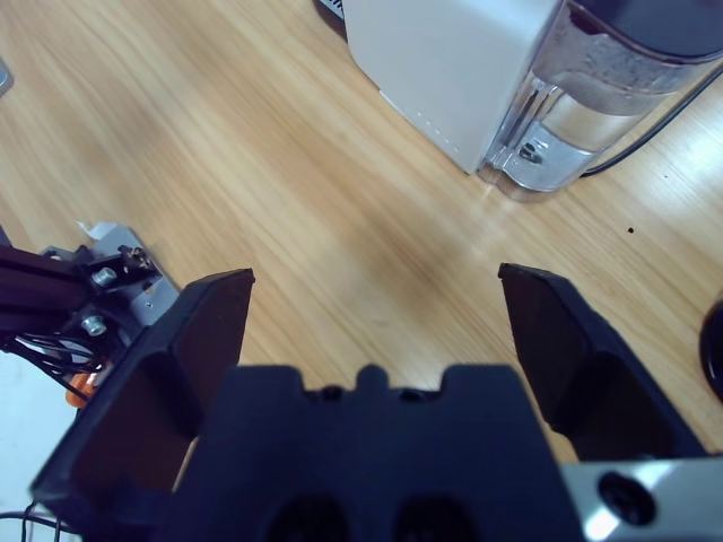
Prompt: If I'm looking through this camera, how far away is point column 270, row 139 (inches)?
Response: about 12.8 in

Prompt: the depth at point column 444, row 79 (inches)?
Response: about 9.4 in

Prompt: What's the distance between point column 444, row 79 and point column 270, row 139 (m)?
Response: about 0.173 m

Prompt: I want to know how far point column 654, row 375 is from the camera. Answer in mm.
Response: about 271 mm

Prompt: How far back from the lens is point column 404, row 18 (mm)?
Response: about 226 mm

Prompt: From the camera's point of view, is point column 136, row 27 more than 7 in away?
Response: yes

